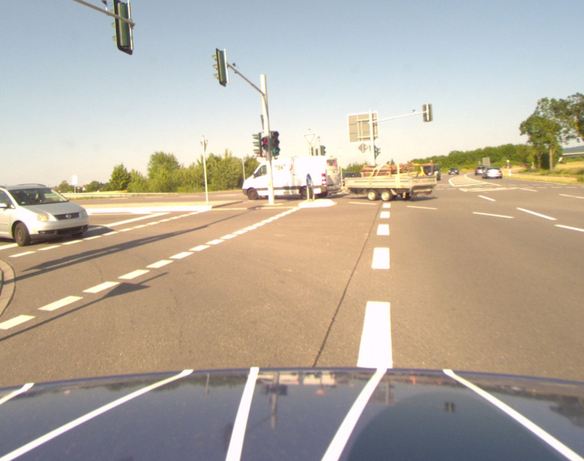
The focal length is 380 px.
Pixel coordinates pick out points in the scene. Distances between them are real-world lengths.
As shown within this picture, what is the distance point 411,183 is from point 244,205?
792 cm

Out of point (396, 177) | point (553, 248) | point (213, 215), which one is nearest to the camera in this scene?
point (553, 248)

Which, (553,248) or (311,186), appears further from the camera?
(311,186)

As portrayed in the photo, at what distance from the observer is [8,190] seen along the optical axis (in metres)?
10.0

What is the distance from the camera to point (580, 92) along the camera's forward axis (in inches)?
1829

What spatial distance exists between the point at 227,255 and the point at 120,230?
622 cm

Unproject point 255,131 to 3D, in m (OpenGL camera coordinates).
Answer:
(-1.86, 4.77, -17.63)

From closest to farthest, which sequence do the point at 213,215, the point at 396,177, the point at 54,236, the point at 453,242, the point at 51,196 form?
the point at 453,242, the point at 54,236, the point at 51,196, the point at 213,215, the point at 396,177

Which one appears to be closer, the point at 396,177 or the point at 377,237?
the point at 377,237

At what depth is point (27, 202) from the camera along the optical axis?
11.1 metres

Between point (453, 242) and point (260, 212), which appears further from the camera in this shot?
point (260, 212)

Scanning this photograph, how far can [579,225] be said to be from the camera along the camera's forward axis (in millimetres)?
10093

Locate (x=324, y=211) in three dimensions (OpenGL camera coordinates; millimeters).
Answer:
(1170, 789, -14843)

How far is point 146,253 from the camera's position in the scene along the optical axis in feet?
27.1

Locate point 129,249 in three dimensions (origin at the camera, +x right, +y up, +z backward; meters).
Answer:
(-3.94, -0.44, -8.79)

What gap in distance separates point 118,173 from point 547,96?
6457 centimetres

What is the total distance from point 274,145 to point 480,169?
58657 millimetres

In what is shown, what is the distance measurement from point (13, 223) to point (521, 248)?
1161cm

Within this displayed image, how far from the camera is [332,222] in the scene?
11870 millimetres

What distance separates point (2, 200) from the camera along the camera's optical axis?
9.97 meters

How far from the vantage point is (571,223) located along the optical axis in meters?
10.5

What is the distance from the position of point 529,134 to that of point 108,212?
76843 millimetres

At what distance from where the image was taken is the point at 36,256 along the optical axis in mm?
8514
